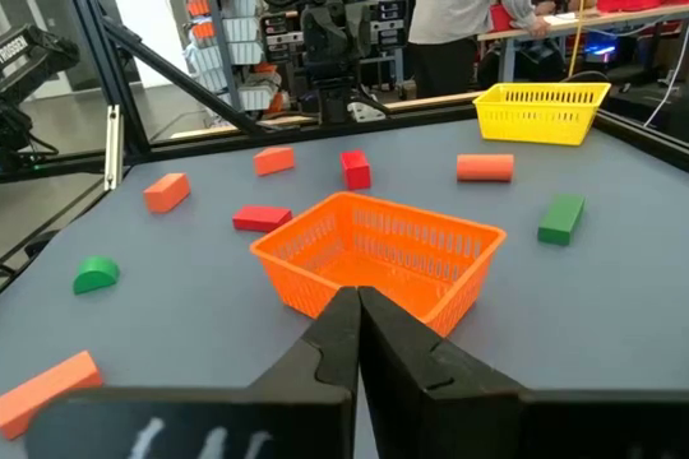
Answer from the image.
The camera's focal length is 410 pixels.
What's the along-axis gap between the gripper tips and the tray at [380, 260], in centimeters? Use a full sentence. The gripper's remaining advance to be level with the tray at [380, 260] is 22.7cm.
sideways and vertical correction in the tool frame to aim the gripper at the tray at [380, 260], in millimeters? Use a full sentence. The in-plane displacement from the gripper axis to the tray at [380, 260] amounts to 45mm right and 92mm down.
